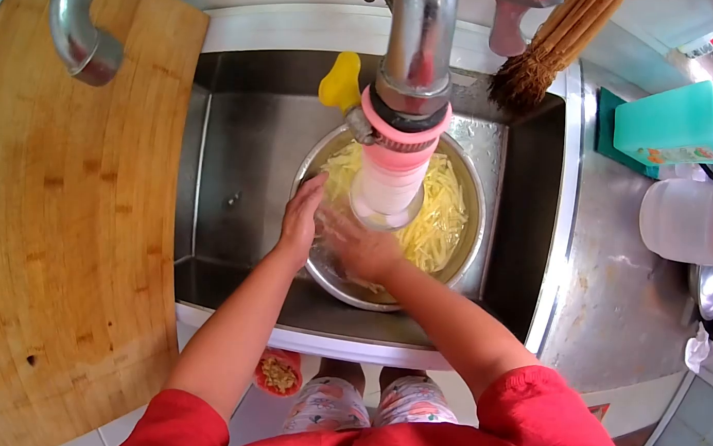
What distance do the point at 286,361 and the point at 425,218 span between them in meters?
0.890

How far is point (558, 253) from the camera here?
0.361 m

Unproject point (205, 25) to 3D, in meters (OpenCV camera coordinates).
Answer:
(-0.208, -0.270, 0.336)

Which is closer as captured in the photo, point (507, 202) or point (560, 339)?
point (560, 339)

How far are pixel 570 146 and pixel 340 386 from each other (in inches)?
24.26

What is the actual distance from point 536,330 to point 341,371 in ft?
1.708

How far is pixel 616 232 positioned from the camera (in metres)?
0.354

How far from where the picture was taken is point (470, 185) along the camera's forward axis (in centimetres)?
47.7

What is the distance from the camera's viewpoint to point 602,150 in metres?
0.336

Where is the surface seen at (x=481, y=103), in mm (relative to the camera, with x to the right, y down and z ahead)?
(204, -195, 461)

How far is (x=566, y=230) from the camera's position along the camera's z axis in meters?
0.359

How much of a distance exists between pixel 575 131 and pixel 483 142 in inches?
7.77

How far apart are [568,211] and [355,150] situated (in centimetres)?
33.6

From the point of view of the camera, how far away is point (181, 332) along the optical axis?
401 mm

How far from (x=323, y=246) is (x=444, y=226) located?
19.9cm

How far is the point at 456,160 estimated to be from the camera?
0.479 metres

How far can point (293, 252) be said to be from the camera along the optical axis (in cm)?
39.3

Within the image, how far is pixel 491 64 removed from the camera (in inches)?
13.53

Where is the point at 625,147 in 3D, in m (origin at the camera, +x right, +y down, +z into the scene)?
(0.388, -0.108, 0.322)
